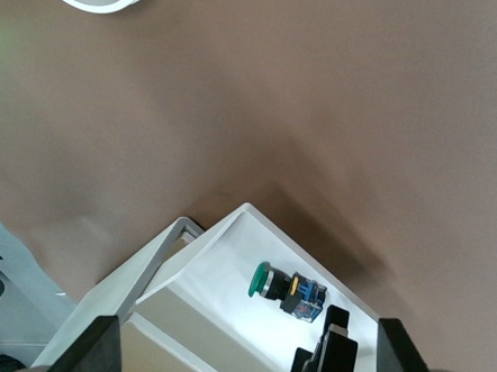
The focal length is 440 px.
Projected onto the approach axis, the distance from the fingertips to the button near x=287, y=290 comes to 29.1 cm.
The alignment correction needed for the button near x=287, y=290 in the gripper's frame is 2.2 cm right and 8.4 cm down.
